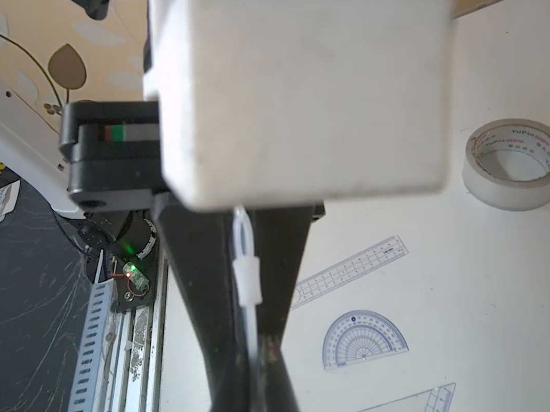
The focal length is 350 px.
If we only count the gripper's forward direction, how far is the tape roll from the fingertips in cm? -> 26.8 centimetres
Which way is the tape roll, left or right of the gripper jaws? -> right
